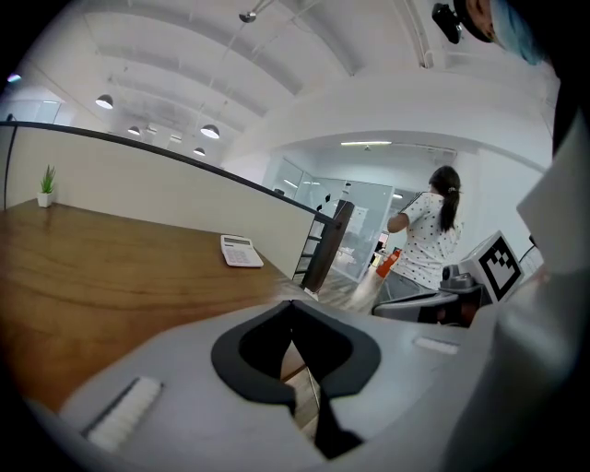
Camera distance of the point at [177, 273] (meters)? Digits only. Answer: 0.24
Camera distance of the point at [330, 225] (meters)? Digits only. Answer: 1.39
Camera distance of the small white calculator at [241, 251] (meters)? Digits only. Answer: 0.45
